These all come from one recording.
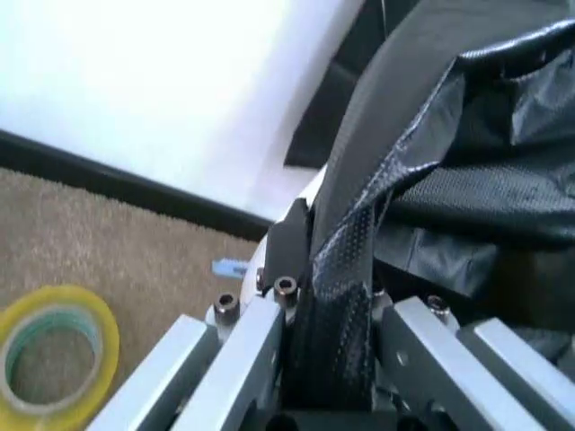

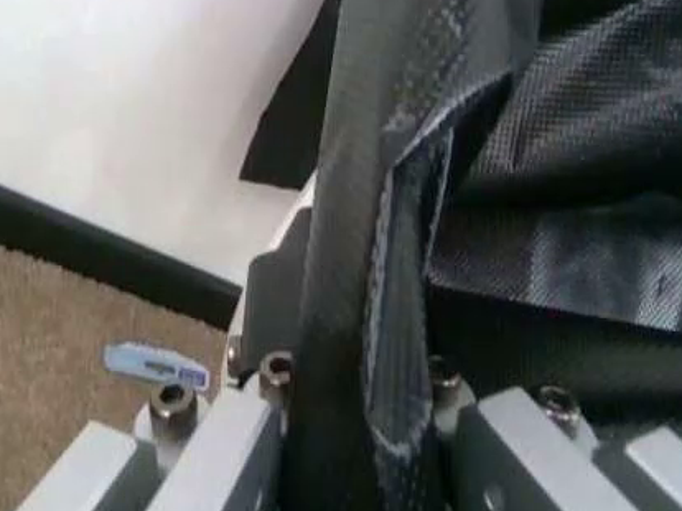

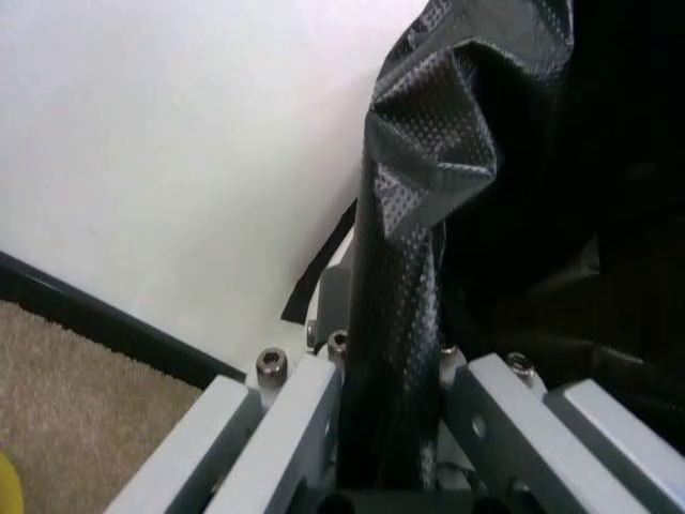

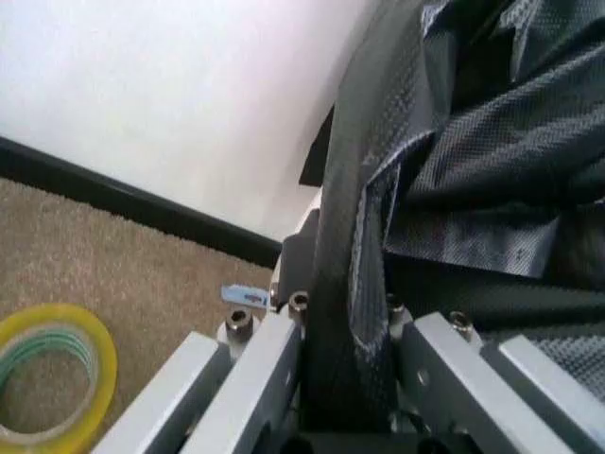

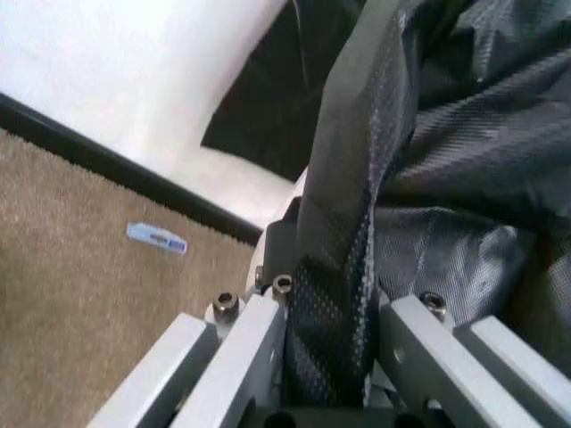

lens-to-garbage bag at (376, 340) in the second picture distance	8.7cm.
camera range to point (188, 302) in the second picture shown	53.5cm.
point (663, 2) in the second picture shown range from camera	14.5cm.
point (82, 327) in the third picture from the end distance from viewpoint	42.2cm.
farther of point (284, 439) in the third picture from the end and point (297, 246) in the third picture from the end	Point (297, 246) in the third picture from the end.
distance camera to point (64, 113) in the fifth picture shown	39.8cm.
